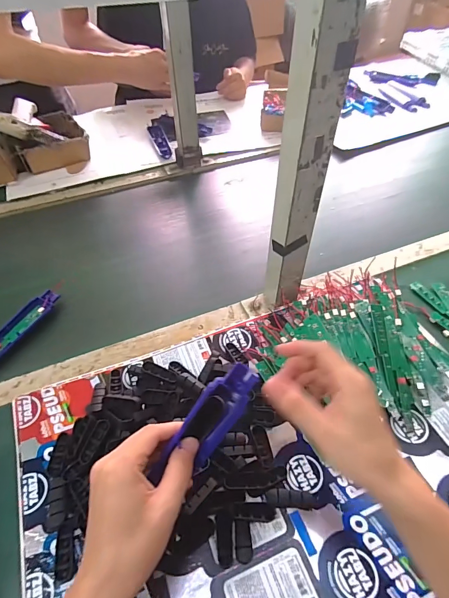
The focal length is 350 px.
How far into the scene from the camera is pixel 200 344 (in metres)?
0.505

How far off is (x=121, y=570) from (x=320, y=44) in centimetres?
42.8

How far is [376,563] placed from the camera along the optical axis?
13.40 inches

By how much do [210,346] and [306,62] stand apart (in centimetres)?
35.0

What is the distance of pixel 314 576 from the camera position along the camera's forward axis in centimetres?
33.5

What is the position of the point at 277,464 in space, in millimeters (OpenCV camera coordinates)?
(61, 189, 399)

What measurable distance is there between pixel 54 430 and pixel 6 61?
2.628ft

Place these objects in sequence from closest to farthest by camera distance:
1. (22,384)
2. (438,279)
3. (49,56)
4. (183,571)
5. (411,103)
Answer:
(183,571) → (22,384) → (438,279) → (49,56) → (411,103)

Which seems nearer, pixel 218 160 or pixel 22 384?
pixel 22 384

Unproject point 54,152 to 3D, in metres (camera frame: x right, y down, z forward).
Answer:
(-0.396, -0.341, 0.818)

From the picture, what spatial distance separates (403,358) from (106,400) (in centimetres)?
38.0

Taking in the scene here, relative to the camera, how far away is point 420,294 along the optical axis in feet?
1.879

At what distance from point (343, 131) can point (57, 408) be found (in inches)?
37.03

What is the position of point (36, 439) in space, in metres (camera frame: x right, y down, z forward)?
(-0.227, 0.170, 0.423)

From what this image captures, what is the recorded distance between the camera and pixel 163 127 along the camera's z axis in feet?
3.062

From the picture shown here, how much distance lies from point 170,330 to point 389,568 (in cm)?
38.1

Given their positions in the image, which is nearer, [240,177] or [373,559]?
[373,559]

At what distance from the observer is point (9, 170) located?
776 millimetres

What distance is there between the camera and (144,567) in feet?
0.837

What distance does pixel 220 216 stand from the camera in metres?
0.786

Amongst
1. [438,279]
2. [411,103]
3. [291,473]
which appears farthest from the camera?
[411,103]

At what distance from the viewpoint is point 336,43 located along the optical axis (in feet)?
0.954

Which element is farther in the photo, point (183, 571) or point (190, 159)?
point (190, 159)
